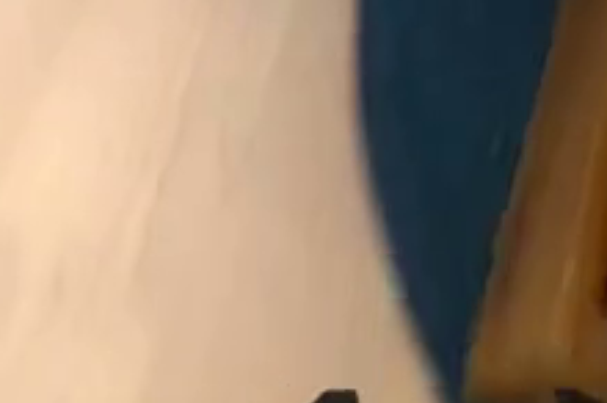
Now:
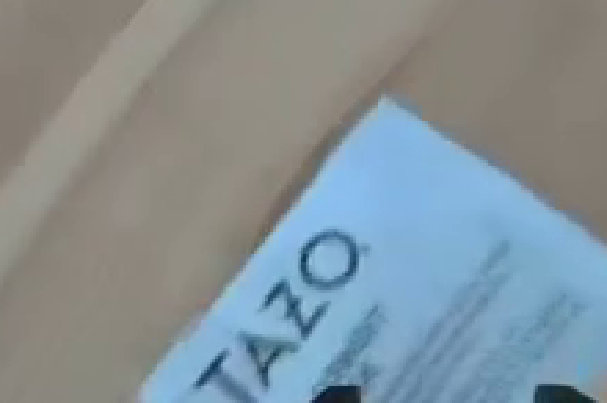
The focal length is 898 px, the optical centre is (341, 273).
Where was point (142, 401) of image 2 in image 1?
out of view
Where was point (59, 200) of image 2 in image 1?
out of view
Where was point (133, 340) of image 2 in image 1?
out of view
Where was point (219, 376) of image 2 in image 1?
out of view
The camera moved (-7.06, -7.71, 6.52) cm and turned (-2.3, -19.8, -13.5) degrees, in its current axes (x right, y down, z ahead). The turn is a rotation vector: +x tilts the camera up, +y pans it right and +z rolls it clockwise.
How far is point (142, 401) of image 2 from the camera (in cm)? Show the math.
Match in image 1: out of view, so can't triangulate
Depth by eye ≈ 13.7 cm
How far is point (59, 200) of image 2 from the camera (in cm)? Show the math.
Match in image 1: out of view, so can't triangulate
Depth by eye ≈ 14.4 cm
